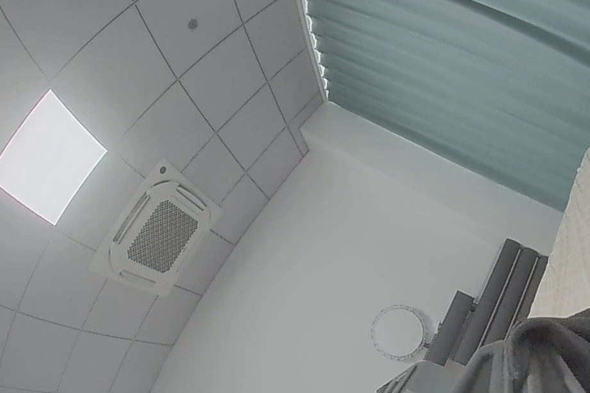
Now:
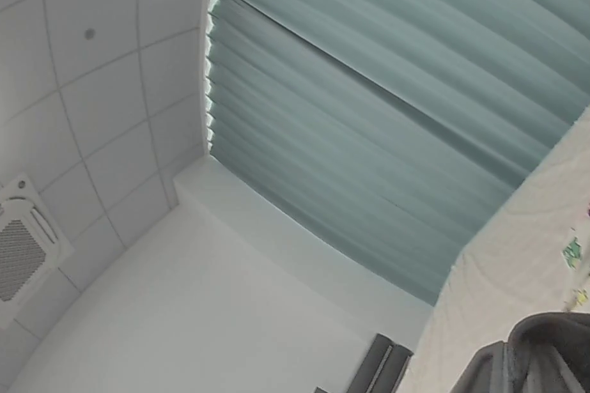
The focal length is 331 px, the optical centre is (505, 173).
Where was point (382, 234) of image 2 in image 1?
[503, 146]
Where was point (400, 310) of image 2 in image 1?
[530, 215]
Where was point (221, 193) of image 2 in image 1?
[347, 133]
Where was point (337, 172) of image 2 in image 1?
[454, 94]
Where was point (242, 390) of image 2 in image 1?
[390, 301]
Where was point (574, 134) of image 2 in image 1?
out of view
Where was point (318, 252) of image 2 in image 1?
[444, 171]
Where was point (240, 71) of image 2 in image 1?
[343, 19]
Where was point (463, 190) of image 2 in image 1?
[580, 94]
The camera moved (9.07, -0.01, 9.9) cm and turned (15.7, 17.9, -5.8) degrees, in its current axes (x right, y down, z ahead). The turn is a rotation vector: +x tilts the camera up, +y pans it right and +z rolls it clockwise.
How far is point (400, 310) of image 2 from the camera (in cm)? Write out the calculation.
Match in image 1: (530, 215)
Lens distortion: too large to triangulate
Estimated depth ≈ 281.3 cm
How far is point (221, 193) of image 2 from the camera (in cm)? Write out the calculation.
Match in image 1: (347, 133)
Lens distortion: too large to triangulate
Estimated depth ≈ 251.4 cm
